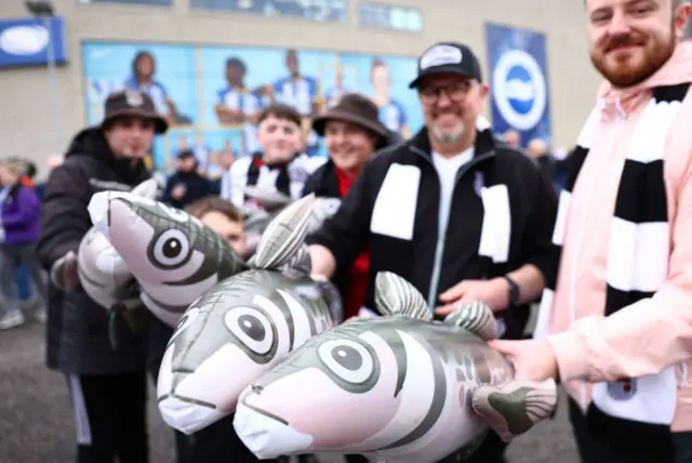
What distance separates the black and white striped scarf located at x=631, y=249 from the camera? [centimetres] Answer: Roughly 206.3 cm.
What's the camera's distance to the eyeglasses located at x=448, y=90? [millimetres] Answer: I'd estimate 2456 mm.
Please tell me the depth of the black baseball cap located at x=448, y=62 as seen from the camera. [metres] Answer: It's 2.424 m away.
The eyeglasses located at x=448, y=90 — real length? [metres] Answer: My estimate is 0.152 m.
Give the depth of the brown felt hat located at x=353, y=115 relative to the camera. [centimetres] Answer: Looks like 301.4 cm.
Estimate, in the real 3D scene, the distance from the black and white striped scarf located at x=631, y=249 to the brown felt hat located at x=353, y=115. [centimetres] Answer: They're about 120.1 cm apart.
